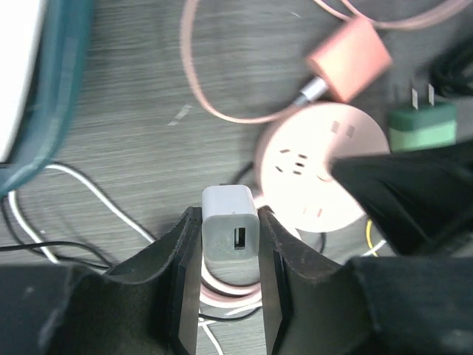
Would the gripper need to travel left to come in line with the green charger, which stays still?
no

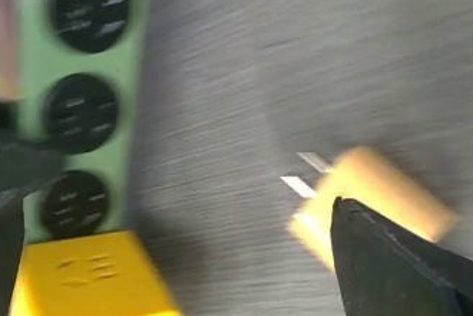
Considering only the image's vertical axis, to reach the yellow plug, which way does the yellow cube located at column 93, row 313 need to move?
up

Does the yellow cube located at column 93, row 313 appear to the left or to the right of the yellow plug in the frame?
left

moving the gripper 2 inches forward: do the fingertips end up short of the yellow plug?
no

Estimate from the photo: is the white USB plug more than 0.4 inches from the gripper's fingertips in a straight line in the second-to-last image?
yes

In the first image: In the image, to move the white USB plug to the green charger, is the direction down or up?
up

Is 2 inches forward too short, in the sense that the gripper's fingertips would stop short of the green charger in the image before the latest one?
yes

